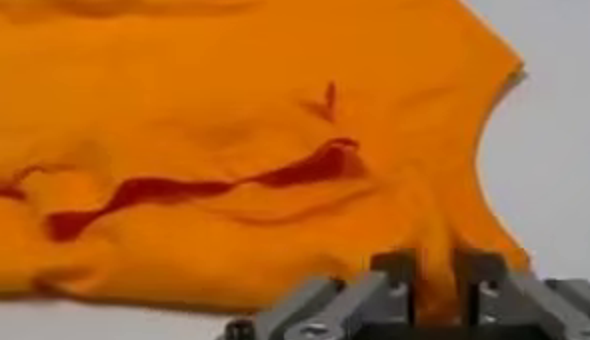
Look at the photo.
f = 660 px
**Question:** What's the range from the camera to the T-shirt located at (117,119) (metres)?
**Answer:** 0.364 metres

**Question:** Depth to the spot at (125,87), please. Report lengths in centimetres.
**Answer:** 39.7 centimetres

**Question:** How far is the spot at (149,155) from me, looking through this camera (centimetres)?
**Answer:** 32.6 centimetres

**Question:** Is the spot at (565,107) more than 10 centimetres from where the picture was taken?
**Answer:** yes

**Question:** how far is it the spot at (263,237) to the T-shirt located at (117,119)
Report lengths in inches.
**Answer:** 5.3 inches

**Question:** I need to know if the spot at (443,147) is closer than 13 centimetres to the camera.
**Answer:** no

